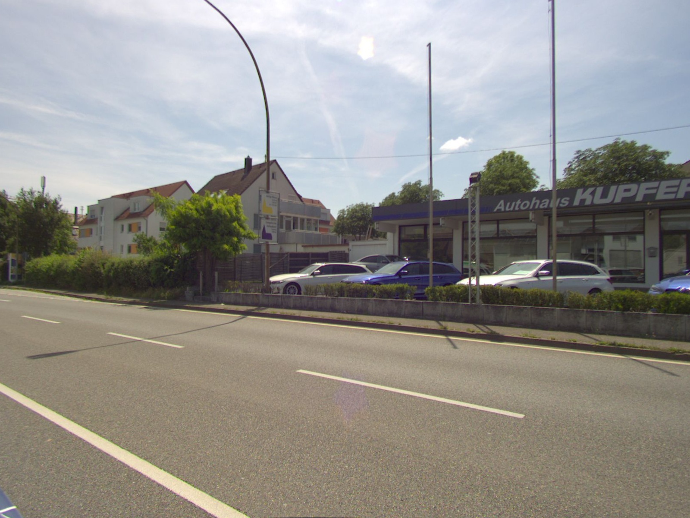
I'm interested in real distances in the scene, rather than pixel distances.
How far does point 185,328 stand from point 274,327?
2181 mm

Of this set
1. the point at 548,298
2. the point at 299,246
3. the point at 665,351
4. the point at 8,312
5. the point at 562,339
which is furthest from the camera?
the point at 299,246

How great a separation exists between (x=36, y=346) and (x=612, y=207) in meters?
18.8

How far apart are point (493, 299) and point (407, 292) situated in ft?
7.44

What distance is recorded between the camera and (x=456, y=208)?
806 inches

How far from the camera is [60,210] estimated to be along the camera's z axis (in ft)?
141

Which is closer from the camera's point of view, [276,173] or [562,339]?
[562,339]

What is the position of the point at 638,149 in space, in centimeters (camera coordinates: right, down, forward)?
(2488, -906, 3850)

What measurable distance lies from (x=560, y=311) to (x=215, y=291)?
13.7 meters

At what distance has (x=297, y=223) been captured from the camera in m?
41.6

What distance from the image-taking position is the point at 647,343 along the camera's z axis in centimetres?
758

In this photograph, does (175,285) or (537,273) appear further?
(175,285)

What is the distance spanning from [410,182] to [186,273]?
36986 mm

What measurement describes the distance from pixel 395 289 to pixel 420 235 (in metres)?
13.6

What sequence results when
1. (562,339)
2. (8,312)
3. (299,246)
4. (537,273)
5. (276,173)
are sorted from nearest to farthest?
(562,339)
(537,273)
(8,312)
(299,246)
(276,173)

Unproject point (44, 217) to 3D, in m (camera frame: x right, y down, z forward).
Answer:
(-29.71, -3.99, 40.41)

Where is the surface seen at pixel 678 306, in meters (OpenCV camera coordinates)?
(5.95, 0.83, 8.18)

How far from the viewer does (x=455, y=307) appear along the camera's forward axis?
1047 cm

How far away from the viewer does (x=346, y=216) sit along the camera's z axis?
5870cm

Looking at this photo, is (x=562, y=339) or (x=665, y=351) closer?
(x=665, y=351)

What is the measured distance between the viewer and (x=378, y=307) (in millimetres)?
11747

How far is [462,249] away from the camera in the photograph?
22.8 meters

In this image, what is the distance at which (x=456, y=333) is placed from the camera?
9.00 m
